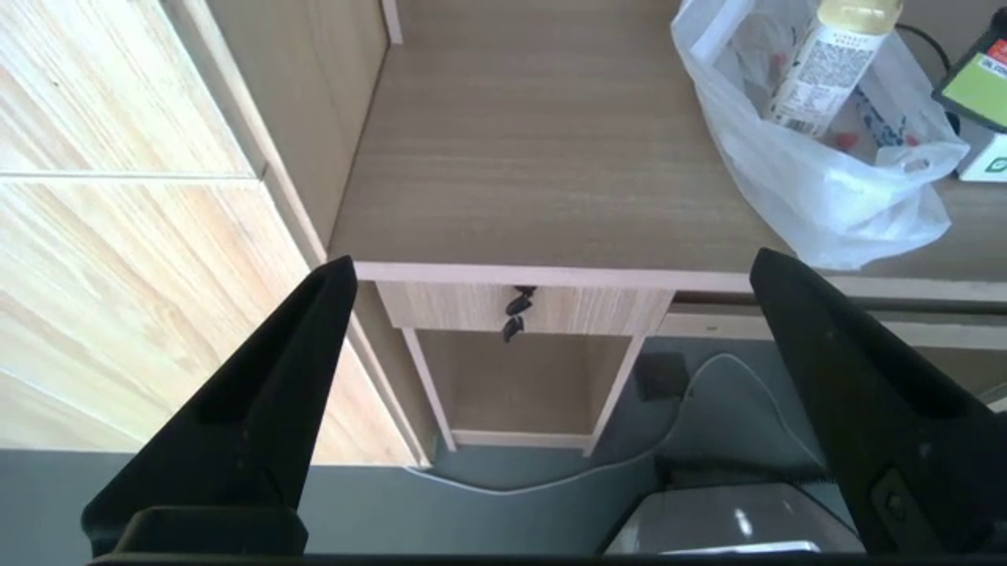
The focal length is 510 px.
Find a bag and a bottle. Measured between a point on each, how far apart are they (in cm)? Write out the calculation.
Bag: pixel (855, 209), depth ≈ 36.0 cm
Bottle: pixel (847, 32), depth ≈ 40.6 cm
Gap in the image plane ≈ 15.5 cm
Depth gap = 40.6 - 36.0 = 4.6 cm
Straight-line distance = sqrt(gap in the image plane^2 + depth gap^2) = sqrt(15.5^2 + 4.6^2) = 16.2 cm
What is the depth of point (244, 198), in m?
0.353
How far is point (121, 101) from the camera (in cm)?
28.9
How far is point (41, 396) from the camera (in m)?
0.734
